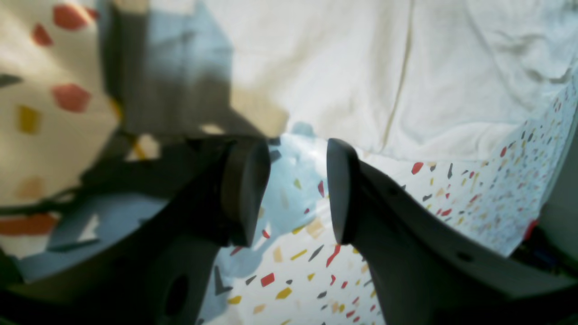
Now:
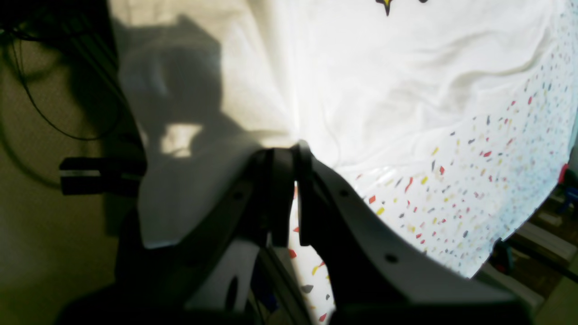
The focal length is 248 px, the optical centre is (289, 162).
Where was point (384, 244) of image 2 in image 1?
on the gripper
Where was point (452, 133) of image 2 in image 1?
[403, 187]
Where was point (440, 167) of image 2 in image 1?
hidden
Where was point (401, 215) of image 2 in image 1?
[321, 293]
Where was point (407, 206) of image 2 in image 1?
[332, 281]
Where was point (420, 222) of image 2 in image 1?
[352, 297]
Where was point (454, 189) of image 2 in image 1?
hidden
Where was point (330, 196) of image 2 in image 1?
on the gripper
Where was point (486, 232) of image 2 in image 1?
hidden
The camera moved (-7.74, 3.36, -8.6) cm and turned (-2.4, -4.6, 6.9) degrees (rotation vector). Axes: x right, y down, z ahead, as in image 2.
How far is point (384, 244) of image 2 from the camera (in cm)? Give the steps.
In image 1: it moves with the camera, so can't triangulate
Depth by eye ≈ 6.2 cm
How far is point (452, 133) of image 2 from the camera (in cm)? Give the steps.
In image 1: (403, 187)
Lens distortion: small
With the camera's turn undone = (403, 187) rotated by (2.4, 4.6, -6.9) degrees = (429, 162)
Disparity in y = 162 - 133 = 29 px
Pixels from centre = 162 - 162 = 0 px
Depth = (focal length · move down - pixels from centre · move ahead) / disparity = (248 · 3.36 - 0 · (-8.6)) / 29 = (833.28 - 0) / 29 = 833.28 / 29 = 28.7 cm
